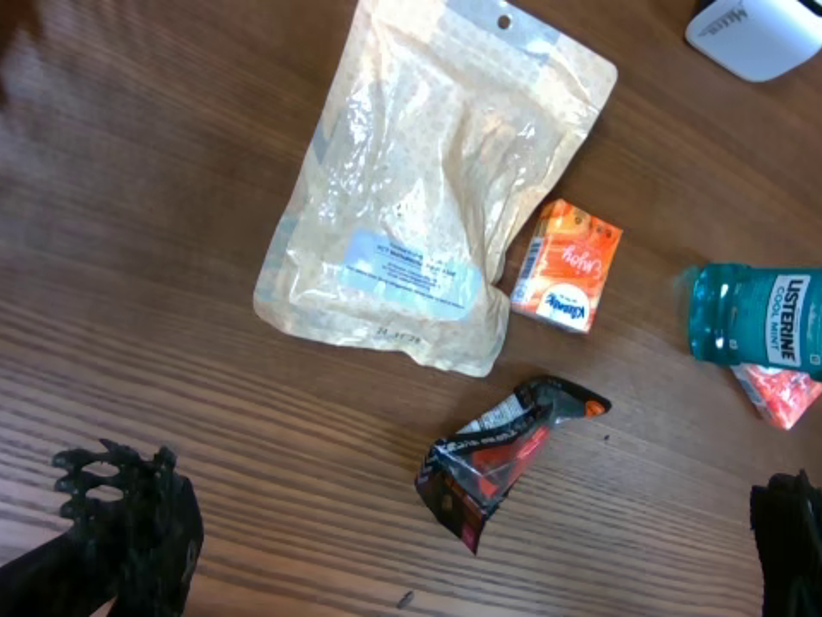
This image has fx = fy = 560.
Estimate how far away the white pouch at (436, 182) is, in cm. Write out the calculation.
Real size ≈ 13.4 cm
Edge pixels: (313, 137), (529, 216)
Size in pixels = √((529 − 313)² + (216 − 137)²) = 230 px
Depth = focal length × real size ÷ size in pixels = 560 × 13.4 ÷ 230 = 32.6 cm
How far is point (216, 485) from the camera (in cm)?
30.8
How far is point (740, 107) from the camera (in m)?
0.44
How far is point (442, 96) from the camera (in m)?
0.32
